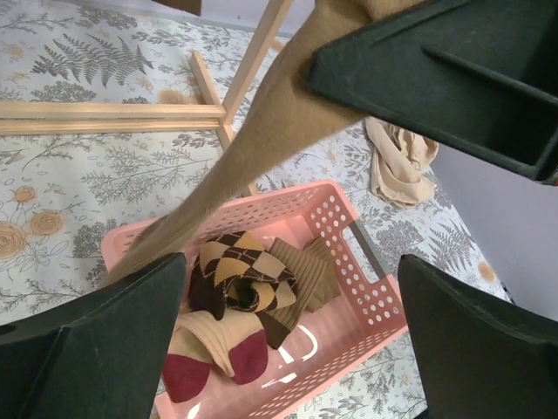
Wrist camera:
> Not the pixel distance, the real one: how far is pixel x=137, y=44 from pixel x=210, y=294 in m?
0.421 meters
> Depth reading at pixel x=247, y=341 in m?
0.403 meters
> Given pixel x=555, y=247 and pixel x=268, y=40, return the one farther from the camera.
Pixel x=555, y=247
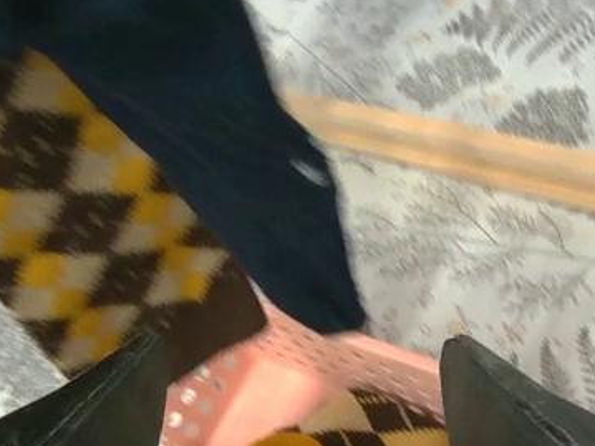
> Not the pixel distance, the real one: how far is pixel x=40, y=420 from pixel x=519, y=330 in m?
0.320 meters
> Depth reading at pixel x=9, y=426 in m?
0.092 meters
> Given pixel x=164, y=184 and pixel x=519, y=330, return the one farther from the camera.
Pixel x=519, y=330
